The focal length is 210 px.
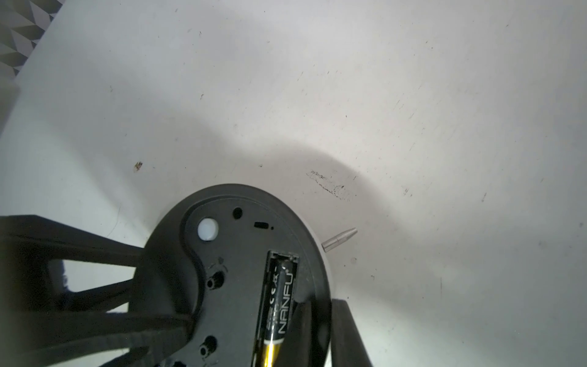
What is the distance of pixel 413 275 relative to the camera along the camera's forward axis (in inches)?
5.08

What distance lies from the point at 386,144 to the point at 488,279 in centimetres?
9.7

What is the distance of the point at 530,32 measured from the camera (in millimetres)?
140

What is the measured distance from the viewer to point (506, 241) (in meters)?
0.122

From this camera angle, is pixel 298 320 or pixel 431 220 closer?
pixel 298 320

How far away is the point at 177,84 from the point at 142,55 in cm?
7.5

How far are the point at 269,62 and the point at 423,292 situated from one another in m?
0.207

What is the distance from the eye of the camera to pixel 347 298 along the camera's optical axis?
0.134 meters

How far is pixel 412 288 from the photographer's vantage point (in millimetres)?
127

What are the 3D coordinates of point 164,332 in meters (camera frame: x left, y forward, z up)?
(0.065, 0.098, -0.064)

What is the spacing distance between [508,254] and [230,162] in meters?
0.201

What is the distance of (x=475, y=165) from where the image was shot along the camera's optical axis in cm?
13.4

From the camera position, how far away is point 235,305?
100mm

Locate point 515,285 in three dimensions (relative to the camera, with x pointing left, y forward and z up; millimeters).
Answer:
(-122, 116, -52)

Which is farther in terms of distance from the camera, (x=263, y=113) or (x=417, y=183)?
(x=263, y=113)

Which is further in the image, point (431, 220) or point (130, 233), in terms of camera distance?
point (130, 233)

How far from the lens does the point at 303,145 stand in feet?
0.543

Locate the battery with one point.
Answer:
[278, 317]
